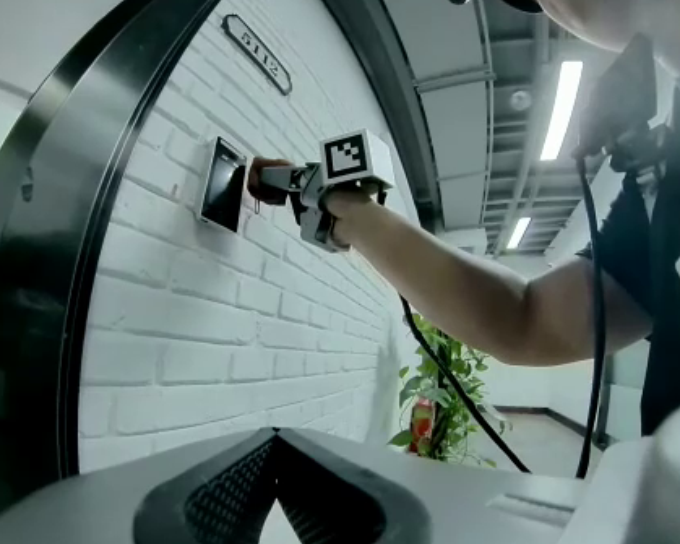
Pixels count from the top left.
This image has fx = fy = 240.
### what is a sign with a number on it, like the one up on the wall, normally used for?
it's normally used to show which room you're at.

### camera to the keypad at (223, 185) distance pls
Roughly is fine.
35 centimetres.

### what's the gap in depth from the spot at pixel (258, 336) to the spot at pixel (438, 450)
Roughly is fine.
73 centimetres.

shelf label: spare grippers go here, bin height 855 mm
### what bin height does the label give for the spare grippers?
855 mm

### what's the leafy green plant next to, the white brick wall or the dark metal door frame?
the white brick wall

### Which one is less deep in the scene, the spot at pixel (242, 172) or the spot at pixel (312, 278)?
The spot at pixel (242, 172).

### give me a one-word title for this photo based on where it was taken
hallway

